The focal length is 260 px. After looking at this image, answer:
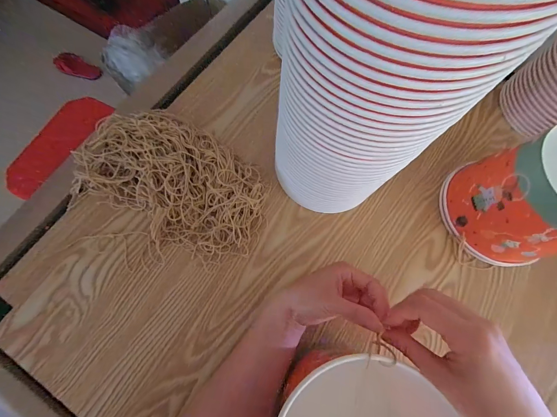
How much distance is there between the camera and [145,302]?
1.139 feet

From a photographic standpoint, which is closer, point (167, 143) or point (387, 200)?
point (167, 143)

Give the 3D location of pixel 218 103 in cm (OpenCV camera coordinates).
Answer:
(-9.9, -17.4, 42.7)

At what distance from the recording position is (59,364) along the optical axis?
1.070 feet

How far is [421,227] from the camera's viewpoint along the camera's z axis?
38.4 centimetres

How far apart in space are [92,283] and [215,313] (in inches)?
6.77

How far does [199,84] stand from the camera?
1.453 feet

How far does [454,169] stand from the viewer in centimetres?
41.0

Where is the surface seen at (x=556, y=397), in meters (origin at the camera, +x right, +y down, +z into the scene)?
(0.352, 0.241, 0.327)

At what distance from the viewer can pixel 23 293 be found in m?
0.344

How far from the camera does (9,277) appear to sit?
34.6 centimetres

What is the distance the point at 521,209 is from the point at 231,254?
350 millimetres

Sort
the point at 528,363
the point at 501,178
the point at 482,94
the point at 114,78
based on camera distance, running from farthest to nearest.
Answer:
the point at 114,78 > the point at 528,363 > the point at 501,178 > the point at 482,94

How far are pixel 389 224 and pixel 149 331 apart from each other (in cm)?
36.6

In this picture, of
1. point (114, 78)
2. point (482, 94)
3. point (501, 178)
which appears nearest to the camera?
point (482, 94)

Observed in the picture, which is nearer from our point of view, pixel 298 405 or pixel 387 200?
pixel 298 405

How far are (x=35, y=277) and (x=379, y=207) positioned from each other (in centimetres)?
49.5

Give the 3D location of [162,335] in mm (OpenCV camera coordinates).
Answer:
(-152, 167, 338)

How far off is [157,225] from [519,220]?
1.455 feet

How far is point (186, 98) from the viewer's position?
1.392ft

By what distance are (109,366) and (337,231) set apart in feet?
1.142

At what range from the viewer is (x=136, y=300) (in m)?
0.347
